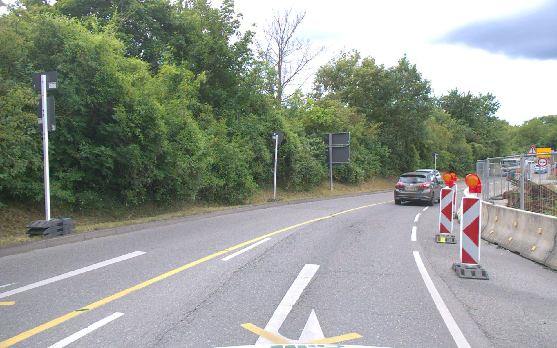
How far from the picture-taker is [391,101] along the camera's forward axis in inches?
1600

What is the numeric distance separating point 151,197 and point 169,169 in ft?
5.63

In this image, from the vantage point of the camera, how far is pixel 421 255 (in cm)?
906

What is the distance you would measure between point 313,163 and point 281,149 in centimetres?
382

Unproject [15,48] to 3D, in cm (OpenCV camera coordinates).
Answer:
(-608, -267, 1066)

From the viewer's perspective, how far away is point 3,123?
27.8 ft

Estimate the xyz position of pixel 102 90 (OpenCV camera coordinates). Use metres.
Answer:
(-4.46, -1.90, 11.56)

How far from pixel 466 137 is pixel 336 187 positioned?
46.2m

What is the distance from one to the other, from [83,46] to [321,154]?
19.8 metres

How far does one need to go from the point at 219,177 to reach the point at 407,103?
2609 cm

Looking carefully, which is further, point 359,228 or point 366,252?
point 359,228

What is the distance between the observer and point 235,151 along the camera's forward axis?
60.1 feet

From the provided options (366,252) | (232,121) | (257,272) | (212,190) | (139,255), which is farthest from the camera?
(232,121)

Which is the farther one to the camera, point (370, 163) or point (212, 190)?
point (370, 163)

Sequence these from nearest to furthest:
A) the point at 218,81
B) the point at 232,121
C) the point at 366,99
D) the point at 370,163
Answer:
the point at 232,121 < the point at 218,81 < the point at 370,163 < the point at 366,99

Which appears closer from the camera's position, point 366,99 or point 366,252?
point 366,252

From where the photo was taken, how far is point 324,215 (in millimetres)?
16171

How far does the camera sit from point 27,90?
9730 mm

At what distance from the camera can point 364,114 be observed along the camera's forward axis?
38.7 metres

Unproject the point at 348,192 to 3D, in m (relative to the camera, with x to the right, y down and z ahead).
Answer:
(3.99, 1.24, 28.54)

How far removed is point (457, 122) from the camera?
61.1 metres

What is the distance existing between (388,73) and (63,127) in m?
35.3

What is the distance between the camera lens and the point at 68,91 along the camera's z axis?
10.8 meters
